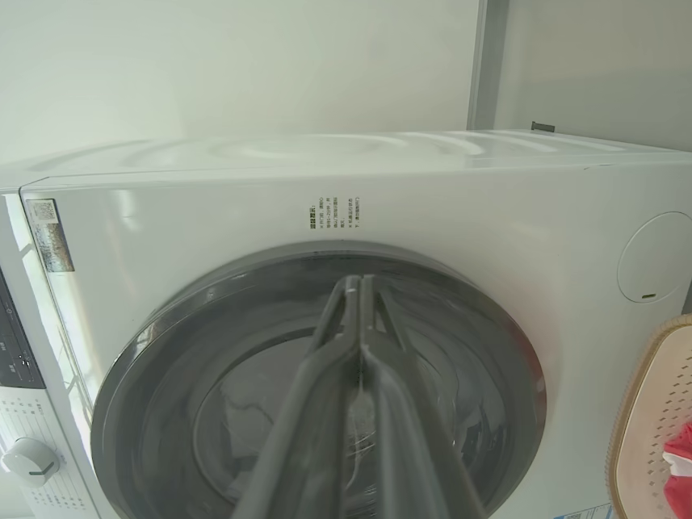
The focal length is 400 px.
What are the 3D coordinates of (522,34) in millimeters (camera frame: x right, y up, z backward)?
(390, 499, -867)

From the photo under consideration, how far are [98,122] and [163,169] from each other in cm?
63.4

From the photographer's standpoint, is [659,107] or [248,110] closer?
[659,107]

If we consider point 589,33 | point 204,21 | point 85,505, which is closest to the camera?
point 85,505

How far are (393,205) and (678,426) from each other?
419mm

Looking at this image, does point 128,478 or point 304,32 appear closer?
point 128,478

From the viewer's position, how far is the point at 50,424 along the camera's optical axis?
17.02 inches

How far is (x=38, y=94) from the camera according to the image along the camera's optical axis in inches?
33.39

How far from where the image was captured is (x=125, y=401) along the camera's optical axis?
1.209ft

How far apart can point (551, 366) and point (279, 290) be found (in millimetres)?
341

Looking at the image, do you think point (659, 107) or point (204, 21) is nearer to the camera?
point (659, 107)

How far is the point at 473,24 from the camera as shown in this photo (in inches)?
34.61

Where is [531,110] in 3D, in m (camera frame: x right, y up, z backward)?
(0.400, 0.323, -0.842)

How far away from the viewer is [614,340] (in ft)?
1.505

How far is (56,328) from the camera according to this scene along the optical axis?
389 millimetres

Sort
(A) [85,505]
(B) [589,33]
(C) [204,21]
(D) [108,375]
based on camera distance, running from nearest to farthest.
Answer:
(D) [108,375] < (A) [85,505] < (B) [589,33] < (C) [204,21]

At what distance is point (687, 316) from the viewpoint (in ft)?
1.063

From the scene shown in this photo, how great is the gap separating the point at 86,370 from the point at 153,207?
18.8cm

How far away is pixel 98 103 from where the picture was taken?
0.866m

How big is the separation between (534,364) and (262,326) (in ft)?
0.971

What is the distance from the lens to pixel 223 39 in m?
0.843

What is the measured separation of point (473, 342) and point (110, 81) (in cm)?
88.0

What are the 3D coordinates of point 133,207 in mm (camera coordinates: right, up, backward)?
(-182, 44, -356)
